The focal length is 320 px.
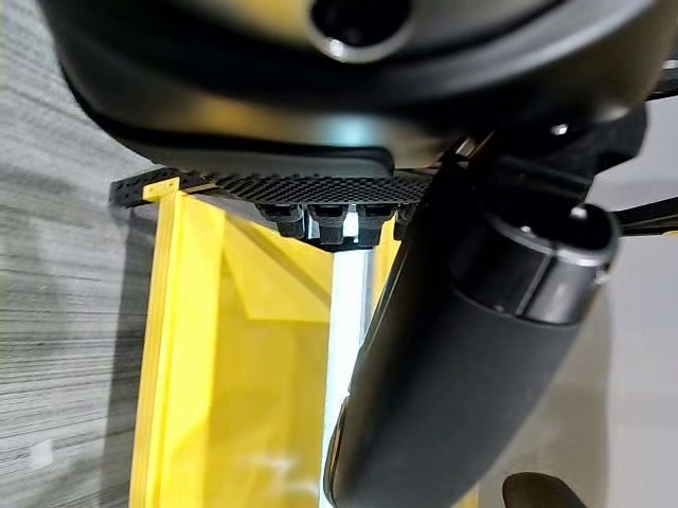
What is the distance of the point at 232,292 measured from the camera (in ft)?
1.870

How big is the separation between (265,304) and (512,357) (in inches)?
24.30

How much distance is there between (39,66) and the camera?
464mm

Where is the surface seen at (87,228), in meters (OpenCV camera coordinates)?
(-0.444, -0.062, 0.527)

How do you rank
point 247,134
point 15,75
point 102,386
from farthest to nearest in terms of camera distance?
point 102,386, point 15,75, point 247,134

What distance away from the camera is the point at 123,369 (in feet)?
1.870

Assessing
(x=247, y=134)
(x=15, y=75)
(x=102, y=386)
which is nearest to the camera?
(x=247, y=134)

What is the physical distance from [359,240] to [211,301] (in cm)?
43.5

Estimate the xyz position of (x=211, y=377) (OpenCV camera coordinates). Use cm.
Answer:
(-23.8, 18.4, 52.8)

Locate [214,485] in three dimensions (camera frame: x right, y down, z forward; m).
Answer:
(-0.234, 0.364, 0.528)

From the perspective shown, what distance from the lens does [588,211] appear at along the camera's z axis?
0.058 meters

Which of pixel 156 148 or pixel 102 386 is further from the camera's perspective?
pixel 102 386

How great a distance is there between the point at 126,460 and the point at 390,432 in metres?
0.717

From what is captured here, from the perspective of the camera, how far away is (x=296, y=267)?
72.1 centimetres

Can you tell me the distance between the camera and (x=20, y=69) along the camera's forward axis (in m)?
0.444

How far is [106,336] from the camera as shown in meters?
0.549

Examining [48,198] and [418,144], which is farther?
[48,198]

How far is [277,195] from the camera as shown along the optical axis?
0.097 m

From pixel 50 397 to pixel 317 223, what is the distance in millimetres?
587

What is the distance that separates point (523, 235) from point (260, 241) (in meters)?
0.618

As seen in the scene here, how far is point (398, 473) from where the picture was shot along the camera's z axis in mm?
80

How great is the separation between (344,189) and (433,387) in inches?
2.23

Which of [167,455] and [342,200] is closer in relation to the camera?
[342,200]
